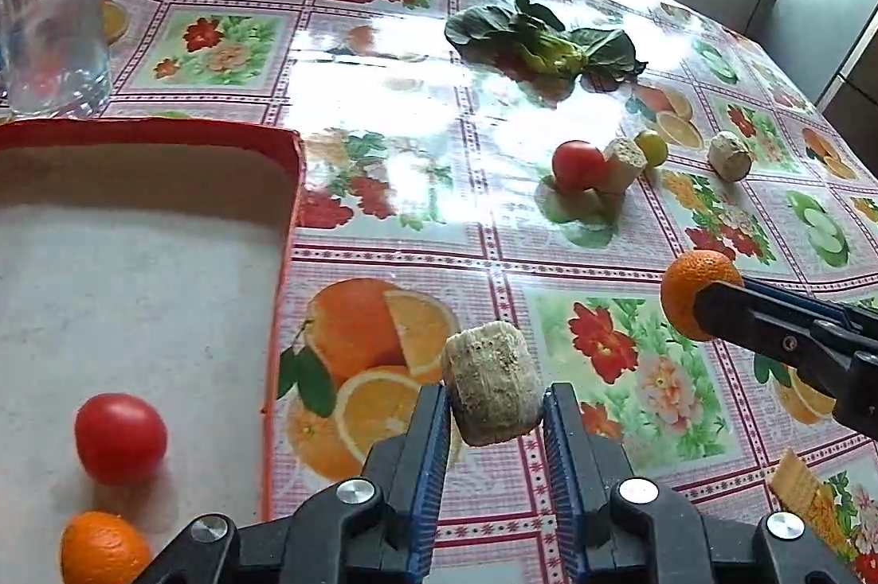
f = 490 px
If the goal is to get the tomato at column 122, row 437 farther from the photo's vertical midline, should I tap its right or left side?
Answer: right
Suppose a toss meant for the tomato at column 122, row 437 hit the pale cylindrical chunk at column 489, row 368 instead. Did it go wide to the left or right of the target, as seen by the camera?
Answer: right
